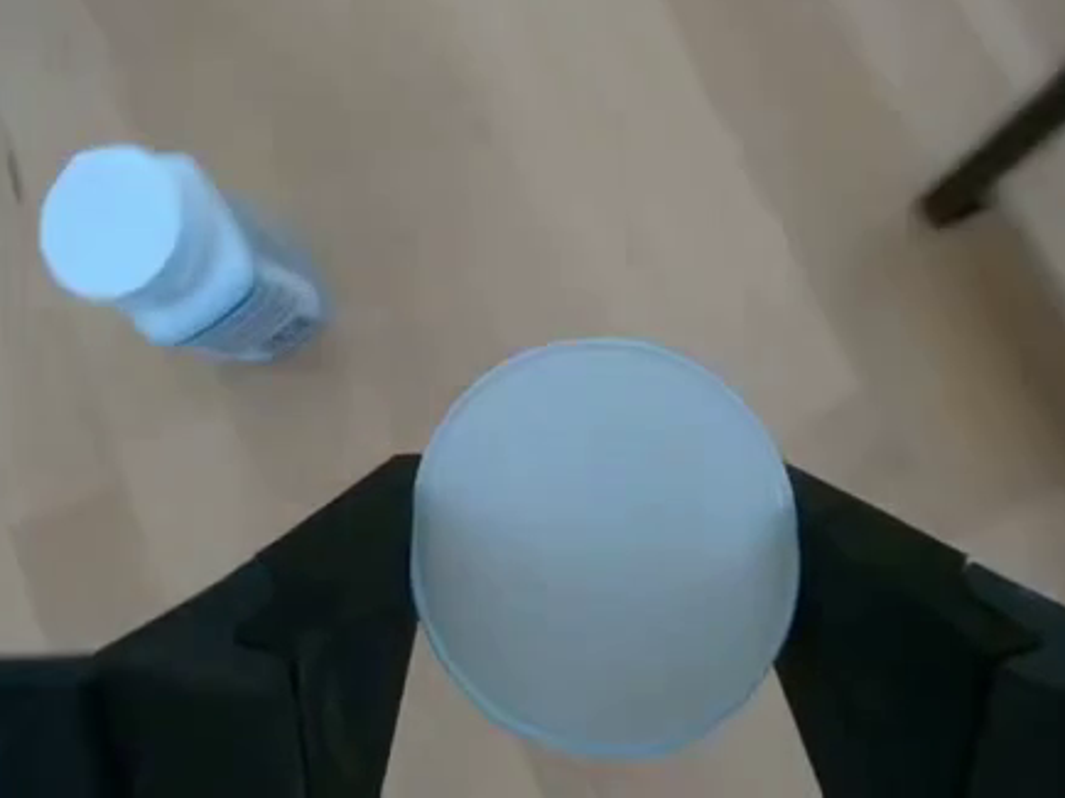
**Question:** For which would a laser rangefinder at the camera measure a shorter light flight time: the white cap at (602,563) or the white bottle at (155,249)?
**Answer:** the white cap

**Question:** For an arm entering from the left edge of the camera's view, which of the white cap at (602,563) or the white bottle at (155,249) is first in line?
**Answer:** the white bottle

**Question:** From the viewpoint of someone standing in front of the camera but facing away from the lens, on which side, left or right, does the white cap at (602,563) sit relative to the white bottle at (155,249)?
**Answer:** right

**Question:** When a scanner sweeps this picture from top to bottom, does it reach the white cap at (602,563) later than the white bottle at (155,249)?
**Answer:** yes

